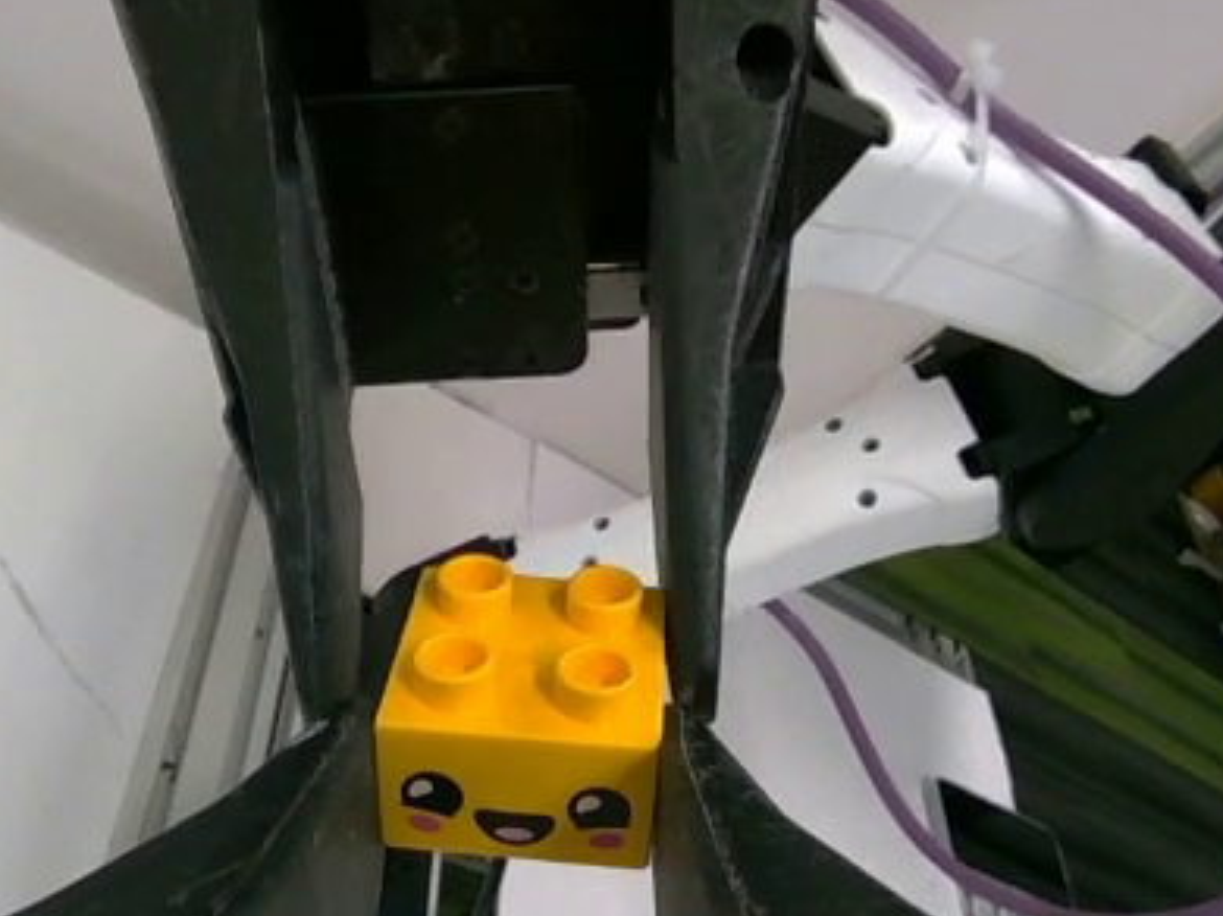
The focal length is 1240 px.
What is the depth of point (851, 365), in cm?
78.6
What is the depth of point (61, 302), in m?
0.664
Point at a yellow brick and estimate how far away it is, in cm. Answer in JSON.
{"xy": [518, 716], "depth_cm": 13.8}
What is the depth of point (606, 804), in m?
0.140
